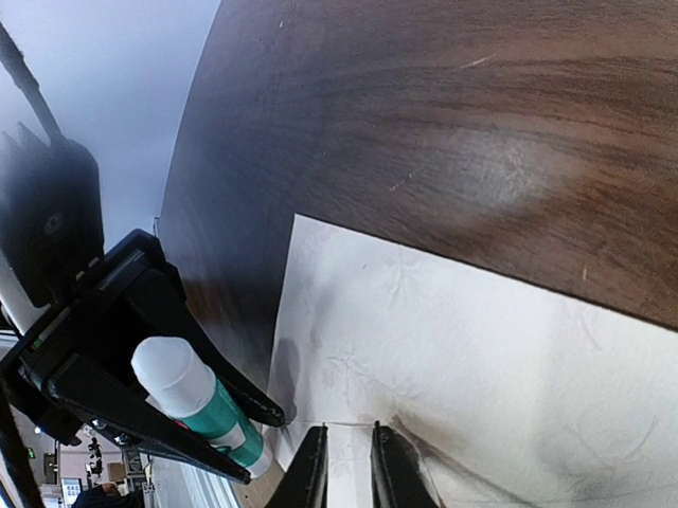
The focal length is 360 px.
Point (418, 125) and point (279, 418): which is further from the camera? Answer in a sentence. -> Point (279, 418) is deeper.
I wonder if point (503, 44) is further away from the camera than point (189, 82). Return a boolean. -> False
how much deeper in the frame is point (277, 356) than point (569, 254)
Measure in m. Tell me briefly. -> About 0.092 metres.
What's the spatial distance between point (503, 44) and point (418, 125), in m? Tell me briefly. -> Roughly 0.034 metres in a straight line.
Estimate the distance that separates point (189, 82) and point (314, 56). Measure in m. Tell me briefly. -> Straight line: 0.462 metres.
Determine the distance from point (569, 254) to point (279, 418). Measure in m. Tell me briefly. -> Roughly 0.114 metres in a straight line.
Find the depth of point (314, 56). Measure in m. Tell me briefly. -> Approximately 0.156 metres.
